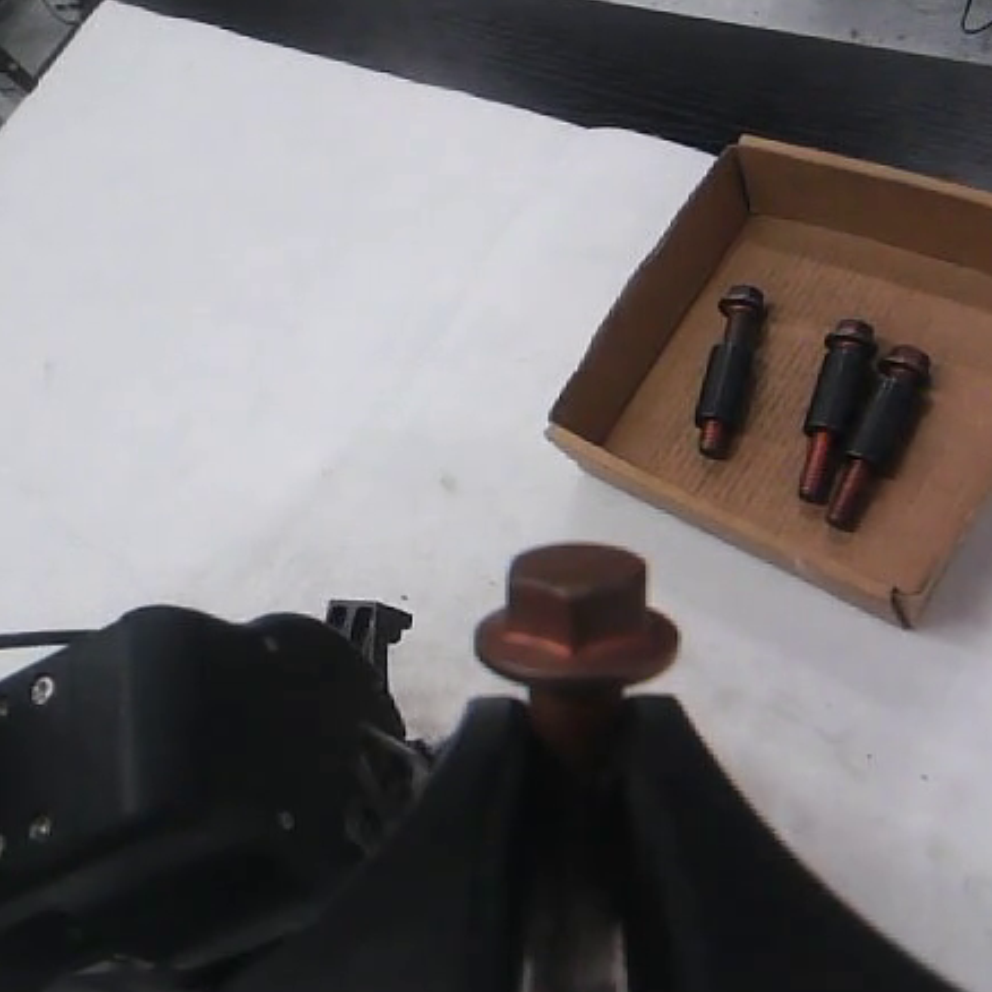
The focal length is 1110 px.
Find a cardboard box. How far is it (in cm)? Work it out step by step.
Position in the image: (950, 440)
Edges: (722, 538), (926, 180)
Apparent span = √((926 − 722)² + (538 − 180)²) = 412 px
Real span ≈ 15.7 cm
Distance = focal length × real span ÷ apparent span = 1110 × 15.7 ÷ 412 = 42.3 cm
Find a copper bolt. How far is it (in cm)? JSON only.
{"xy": [574, 623], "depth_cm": 10.3}
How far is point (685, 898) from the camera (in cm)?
7.9
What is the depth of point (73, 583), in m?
0.54
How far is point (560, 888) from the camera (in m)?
0.11
